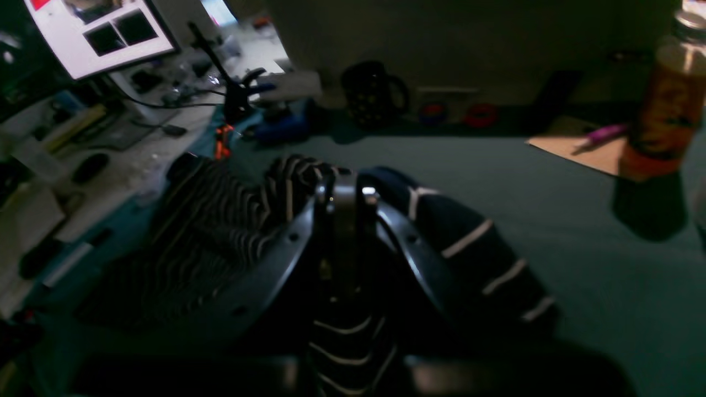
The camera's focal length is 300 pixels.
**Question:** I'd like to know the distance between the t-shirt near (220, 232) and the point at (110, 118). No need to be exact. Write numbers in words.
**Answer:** Thirty-six inches.

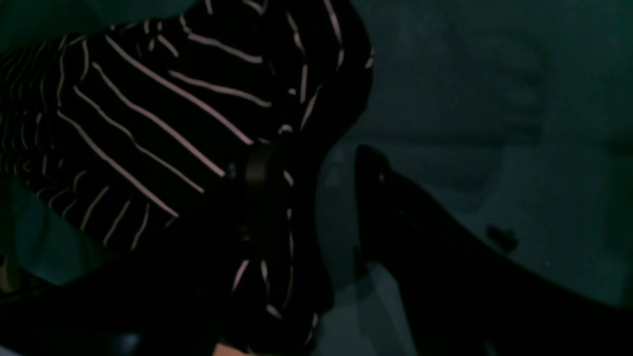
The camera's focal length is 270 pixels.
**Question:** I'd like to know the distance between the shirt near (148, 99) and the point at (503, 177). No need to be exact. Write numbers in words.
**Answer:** Ten inches.

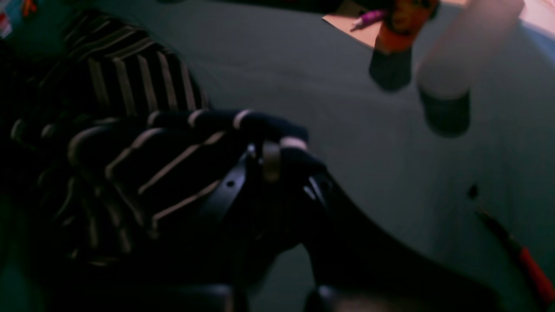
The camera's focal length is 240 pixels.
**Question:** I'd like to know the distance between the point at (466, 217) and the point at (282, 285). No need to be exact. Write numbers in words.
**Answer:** Nine inches.

